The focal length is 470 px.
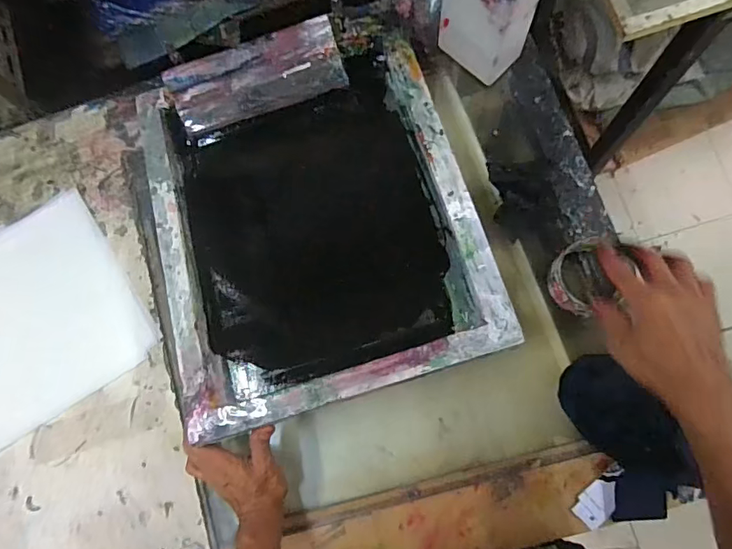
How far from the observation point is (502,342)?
460 millimetres

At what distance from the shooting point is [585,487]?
1.648 feet

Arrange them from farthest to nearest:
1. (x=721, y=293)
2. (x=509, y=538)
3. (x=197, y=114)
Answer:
1. (x=721, y=293)
2. (x=197, y=114)
3. (x=509, y=538)

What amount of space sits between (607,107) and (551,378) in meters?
1.04

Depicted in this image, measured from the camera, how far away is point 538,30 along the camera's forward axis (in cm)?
117.1

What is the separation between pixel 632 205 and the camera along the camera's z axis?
53.20 inches

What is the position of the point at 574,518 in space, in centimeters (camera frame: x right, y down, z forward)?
(22.9, 27.0, 49.6)

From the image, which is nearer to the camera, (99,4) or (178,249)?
(178,249)

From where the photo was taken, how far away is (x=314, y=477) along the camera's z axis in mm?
564

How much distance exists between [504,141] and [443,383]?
1.066ft

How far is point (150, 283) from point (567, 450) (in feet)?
1.83

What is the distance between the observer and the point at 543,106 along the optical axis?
60.9 cm

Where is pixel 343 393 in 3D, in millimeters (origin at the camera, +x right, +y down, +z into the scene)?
(-22, 122, 462)

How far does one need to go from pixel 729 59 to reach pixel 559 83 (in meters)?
0.42

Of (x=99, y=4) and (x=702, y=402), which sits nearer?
(x=702, y=402)

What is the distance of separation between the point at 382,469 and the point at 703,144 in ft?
4.44

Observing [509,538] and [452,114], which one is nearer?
[509,538]

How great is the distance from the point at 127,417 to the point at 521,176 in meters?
0.57

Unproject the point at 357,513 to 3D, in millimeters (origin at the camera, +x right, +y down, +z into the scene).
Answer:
(-10, 278, 521)

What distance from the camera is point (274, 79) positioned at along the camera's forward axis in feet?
1.98

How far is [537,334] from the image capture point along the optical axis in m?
0.58

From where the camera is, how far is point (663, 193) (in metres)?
1.34

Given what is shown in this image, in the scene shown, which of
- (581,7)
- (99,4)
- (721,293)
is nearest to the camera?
(99,4)
